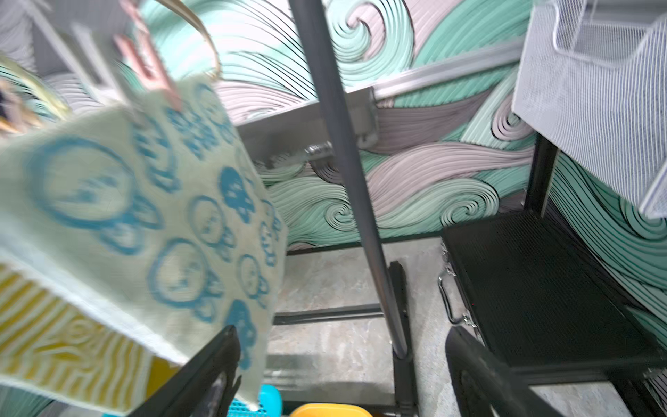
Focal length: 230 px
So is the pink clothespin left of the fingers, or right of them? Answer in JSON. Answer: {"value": "left"}
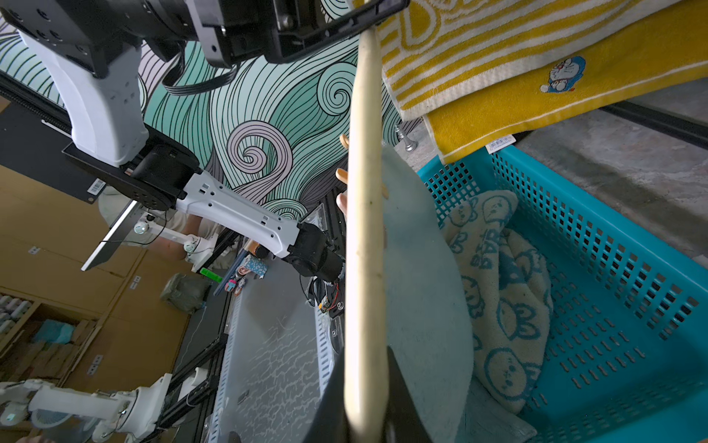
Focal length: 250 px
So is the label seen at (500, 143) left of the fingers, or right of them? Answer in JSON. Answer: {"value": "right"}
